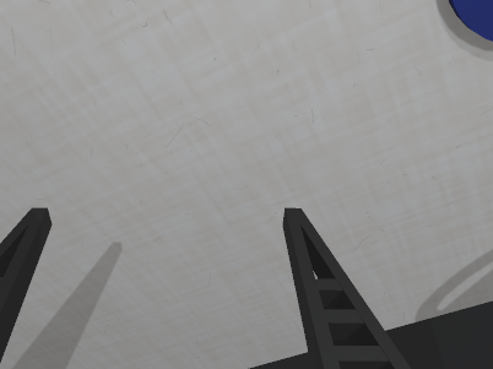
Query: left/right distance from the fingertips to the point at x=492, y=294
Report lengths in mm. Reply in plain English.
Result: To line the gripper up with the point at x=492, y=294, it needs to move 206 mm to the right.
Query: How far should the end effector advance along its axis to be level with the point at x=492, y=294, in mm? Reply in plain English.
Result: In the pointing direction, the distance still to close between the jaws and the point at x=492, y=294 is 99 mm.
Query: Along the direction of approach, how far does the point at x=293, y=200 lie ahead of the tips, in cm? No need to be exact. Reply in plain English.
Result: For the fingertips to be even with the point at x=293, y=200, the arm must advance 9 cm.
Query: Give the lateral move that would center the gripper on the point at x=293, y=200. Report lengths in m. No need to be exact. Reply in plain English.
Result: The lateral move that lines the hand up with the point at x=293, y=200 is 0.06 m to the right.
